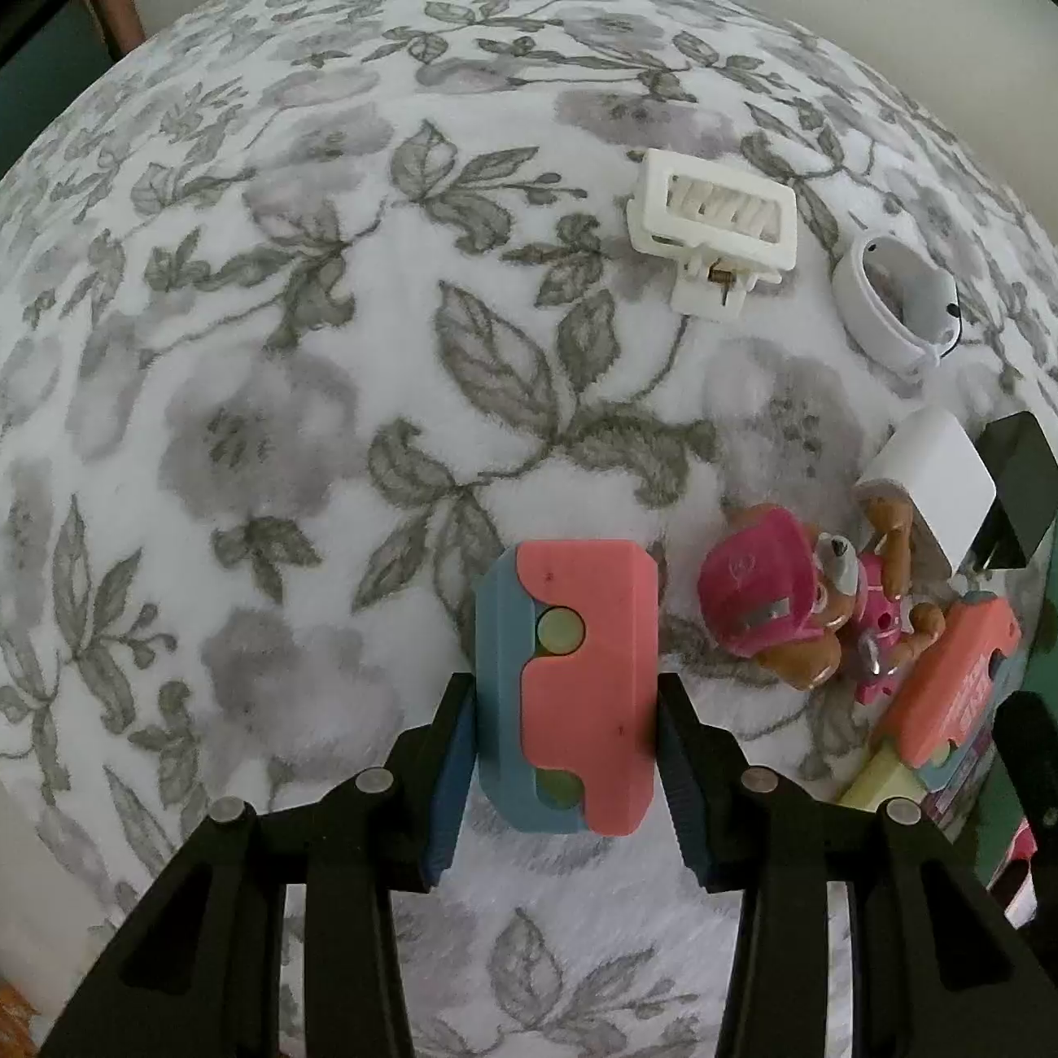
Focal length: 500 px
**How far off is the pink-and-blue plastic toy knife at (571, 676) from the white smartwatch at (901, 302)?
A: 5.0 centimeters
B: 19.8 centimeters
C: 2.5 centimeters
D: 9.9 centimeters**
B

**Depth reading at the white hair clip?
A: 4.8 centimeters
B: 12.2 centimeters
C: 19.4 centimeters
D: 7.6 centimeters**
B

**Hey, how wide's the pink-and-blue plastic toy knife?
A: 4.1 centimeters
B: 2.7 centimeters**
A

**Depth estimate for the white smartwatch, please.
A: 30.6 centimeters
B: 7.6 centimeters
C: 15.2 centimeters**
C

